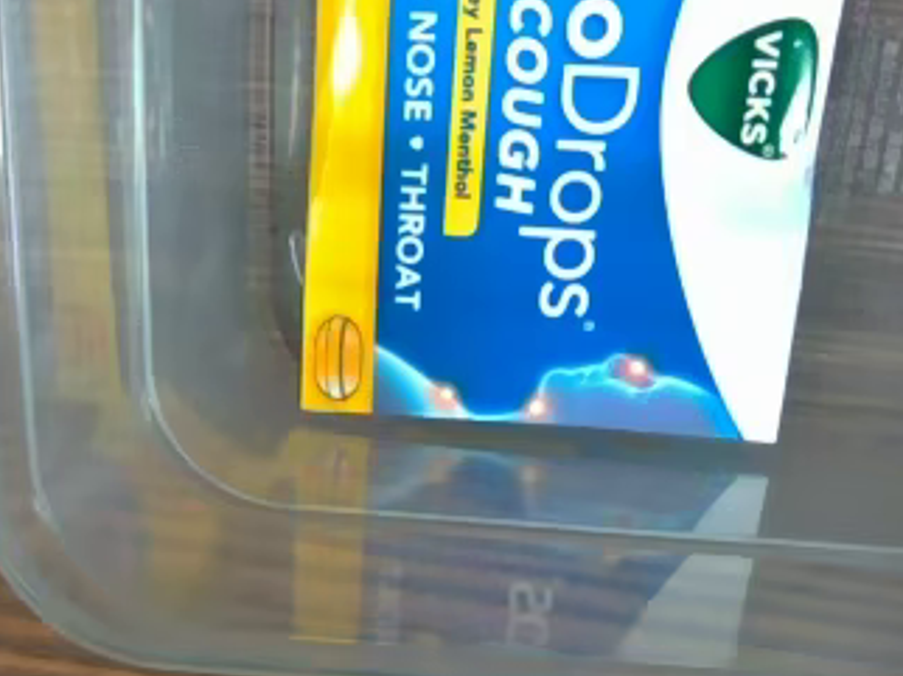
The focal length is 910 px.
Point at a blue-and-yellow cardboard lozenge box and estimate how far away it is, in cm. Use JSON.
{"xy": [576, 71], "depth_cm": 13.7}
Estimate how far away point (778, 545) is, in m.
0.188
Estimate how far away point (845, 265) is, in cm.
17.4
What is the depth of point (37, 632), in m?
0.206
